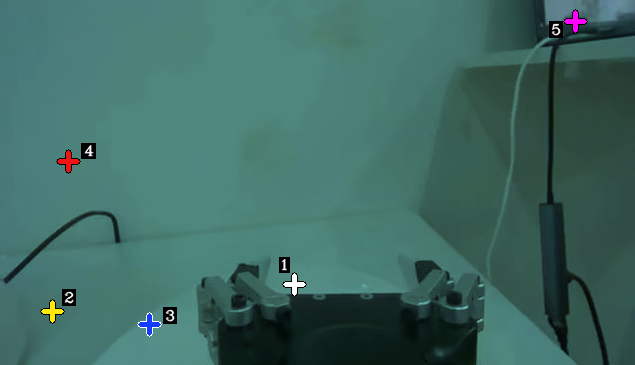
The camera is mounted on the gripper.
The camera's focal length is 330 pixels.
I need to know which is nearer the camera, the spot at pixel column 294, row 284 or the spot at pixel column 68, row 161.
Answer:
spot at pixel column 294, row 284
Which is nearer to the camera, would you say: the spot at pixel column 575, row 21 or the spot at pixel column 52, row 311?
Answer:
spot at pixel column 52, row 311
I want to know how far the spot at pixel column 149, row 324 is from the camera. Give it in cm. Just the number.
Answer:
32
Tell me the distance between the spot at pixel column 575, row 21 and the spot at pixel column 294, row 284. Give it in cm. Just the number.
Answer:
57
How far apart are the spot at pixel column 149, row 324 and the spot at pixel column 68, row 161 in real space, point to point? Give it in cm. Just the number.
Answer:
35
